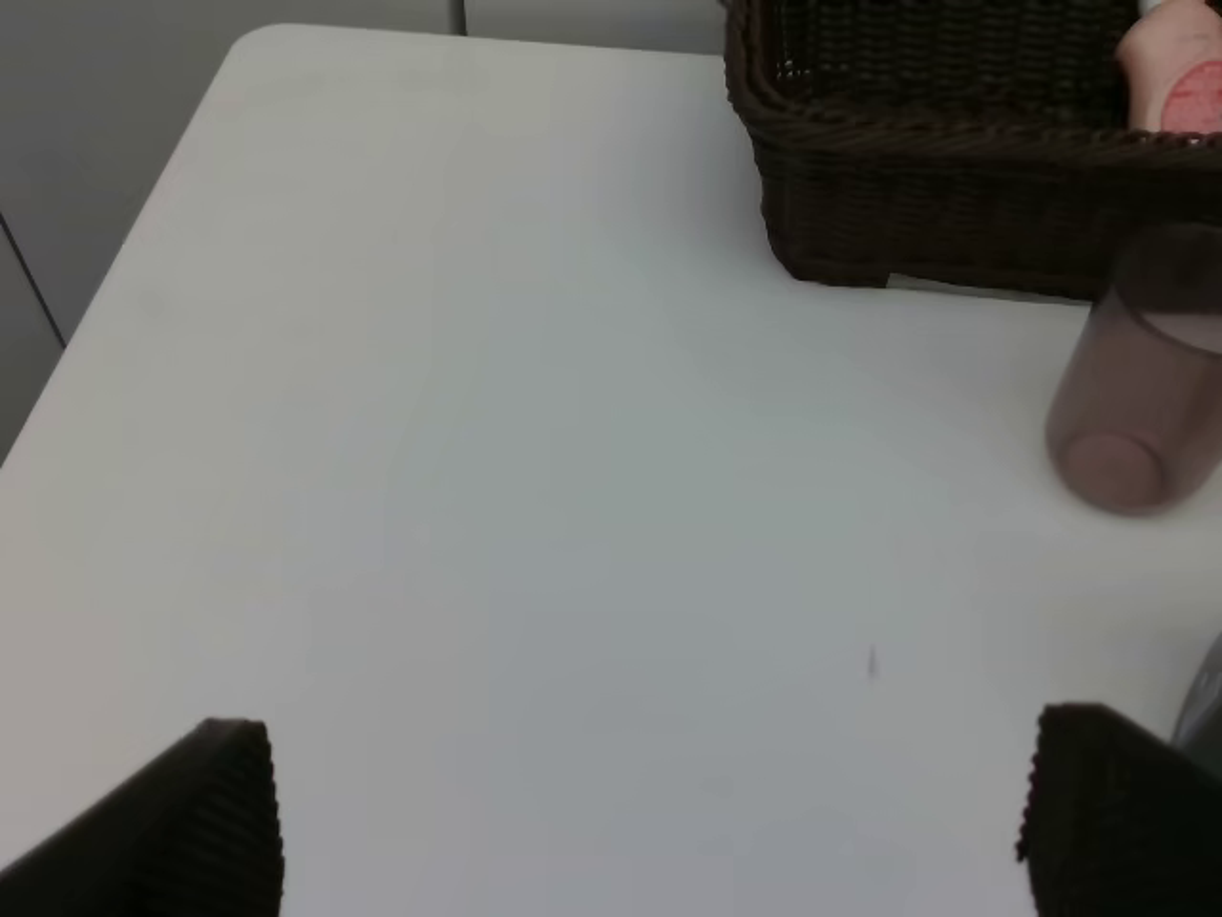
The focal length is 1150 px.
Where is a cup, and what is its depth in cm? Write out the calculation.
Pixel: (1135, 421)
Edges: (1134, 237), (1134, 512)
Size in the image = 512 − 237 = 275 px
Real size ≈ 10.7 cm
Distance from the camera = focal length × real size ÷ size in the image = 1150 × 10.7 ÷ 275 = 44.7 cm
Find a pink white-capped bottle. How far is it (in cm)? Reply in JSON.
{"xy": [1169, 56], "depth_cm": 53.2}
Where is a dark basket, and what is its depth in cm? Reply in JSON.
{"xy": [940, 138], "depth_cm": 44.8}
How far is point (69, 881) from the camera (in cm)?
8.7
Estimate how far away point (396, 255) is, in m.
0.542
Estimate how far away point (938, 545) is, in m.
0.449
